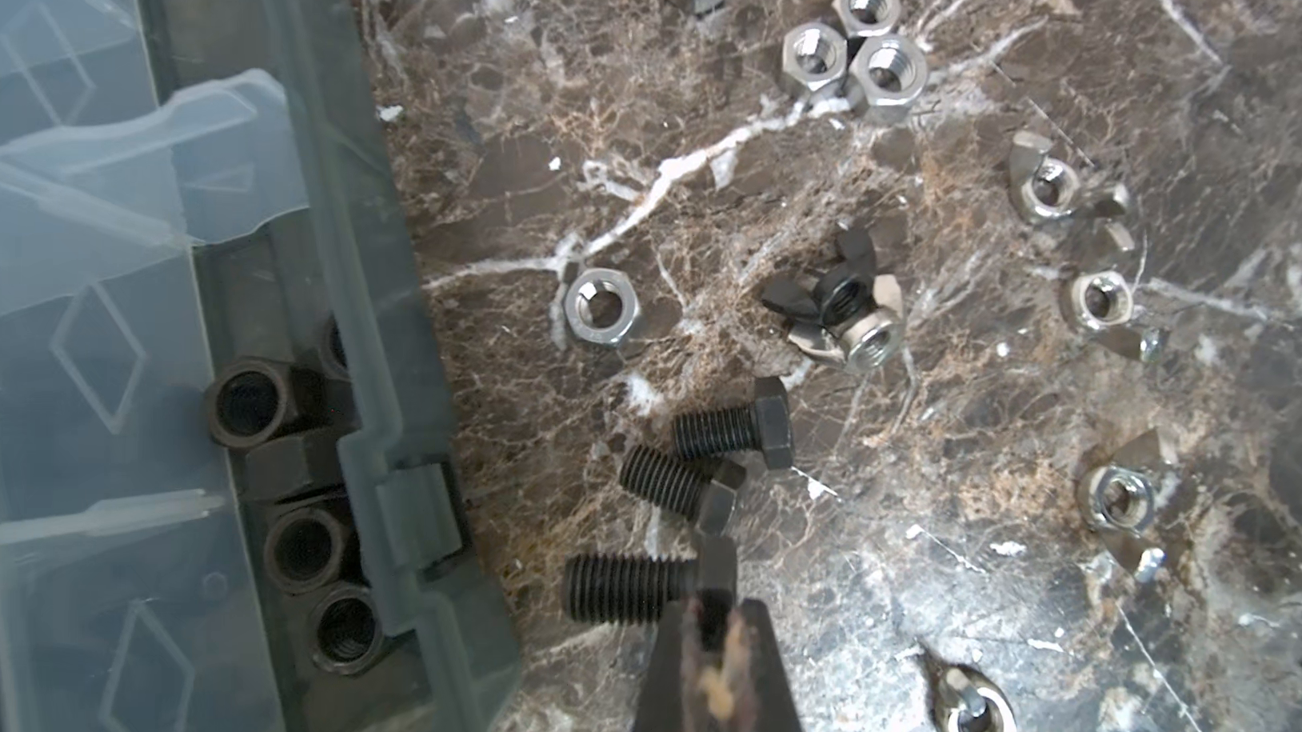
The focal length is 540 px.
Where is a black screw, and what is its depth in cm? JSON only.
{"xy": [742, 426], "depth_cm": 15.0}
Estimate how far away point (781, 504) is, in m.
0.162
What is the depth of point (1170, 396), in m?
0.172
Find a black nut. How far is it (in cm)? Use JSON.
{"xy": [262, 397], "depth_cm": 14.9}
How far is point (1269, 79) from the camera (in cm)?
19.2
